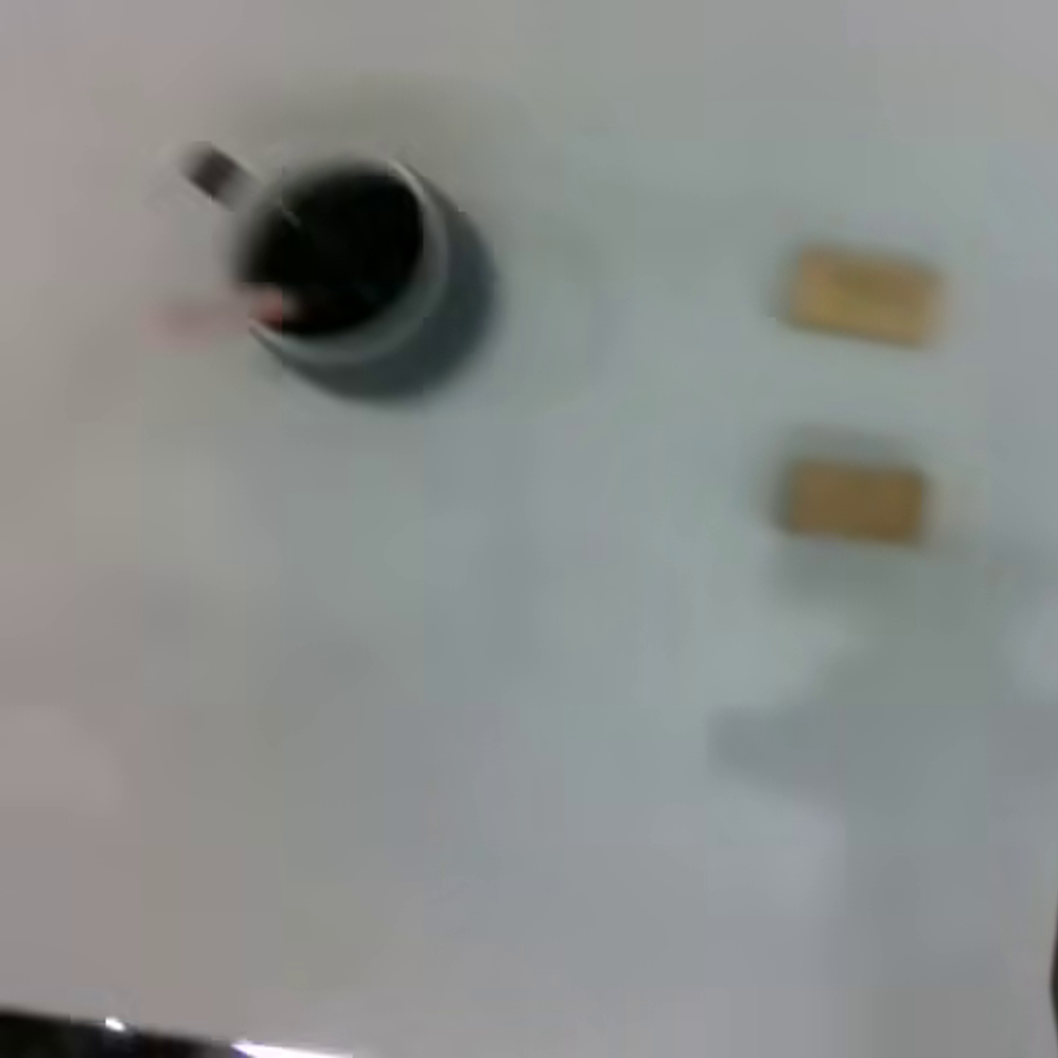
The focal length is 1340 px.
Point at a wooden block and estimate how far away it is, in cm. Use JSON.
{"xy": [865, 296], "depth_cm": 57.4}
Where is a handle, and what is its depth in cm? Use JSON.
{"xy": [208, 166], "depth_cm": 57.5}
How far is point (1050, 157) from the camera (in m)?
0.586
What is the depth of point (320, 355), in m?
0.522
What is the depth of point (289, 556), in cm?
57.7
